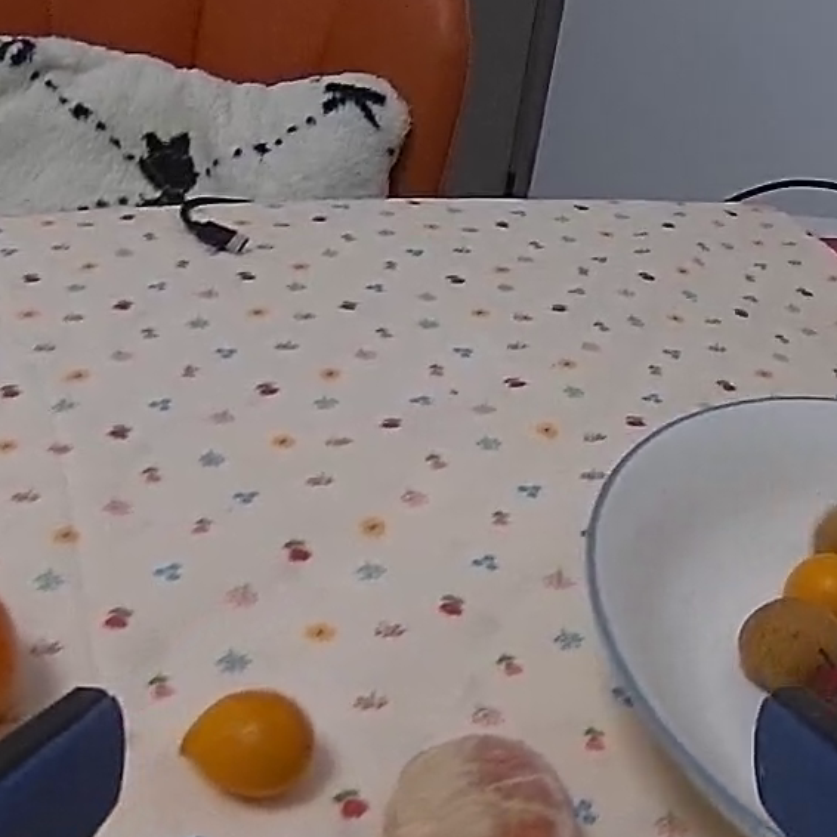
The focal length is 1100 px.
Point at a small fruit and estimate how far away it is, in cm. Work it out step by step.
Location: (253, 738)
Edges: (212, 704), (296, 783)
Size in the image = √((296 - 212)² + (783 - 704)²) = 115 px
Real size ≈ 2.5 cm
Depth = focal length · real size / size in the image = 1100 · 2.5 / 115 = 23.9 cm
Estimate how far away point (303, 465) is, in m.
0.34
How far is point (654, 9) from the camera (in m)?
1.51
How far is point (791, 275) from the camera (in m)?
0.52
